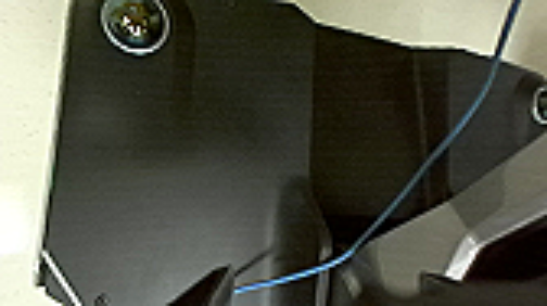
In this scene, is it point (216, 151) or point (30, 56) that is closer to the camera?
point (216, 151)

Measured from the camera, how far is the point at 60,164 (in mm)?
247

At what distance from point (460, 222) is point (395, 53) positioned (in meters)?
0.28

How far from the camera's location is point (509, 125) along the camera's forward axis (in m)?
0.42

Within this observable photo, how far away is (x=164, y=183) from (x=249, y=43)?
6.27 inches

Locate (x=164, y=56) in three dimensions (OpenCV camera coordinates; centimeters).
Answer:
(-9.9, -8.8, 26.9)

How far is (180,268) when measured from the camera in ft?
0.91

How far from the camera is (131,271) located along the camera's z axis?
264 millimetres

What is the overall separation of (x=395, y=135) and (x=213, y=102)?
25.3cm

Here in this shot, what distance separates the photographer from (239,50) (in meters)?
0.29

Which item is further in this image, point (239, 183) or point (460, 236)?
point (239, 183)

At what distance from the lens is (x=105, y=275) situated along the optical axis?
10.15 inches

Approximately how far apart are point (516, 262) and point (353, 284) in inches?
4.69

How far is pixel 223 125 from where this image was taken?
287mm

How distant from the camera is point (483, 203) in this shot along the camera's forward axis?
19.2 centimetres

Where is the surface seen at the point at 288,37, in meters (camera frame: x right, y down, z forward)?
(0.015, -0.121, 0.307)

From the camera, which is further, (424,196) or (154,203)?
(424,196)

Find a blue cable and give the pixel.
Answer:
[421,170]
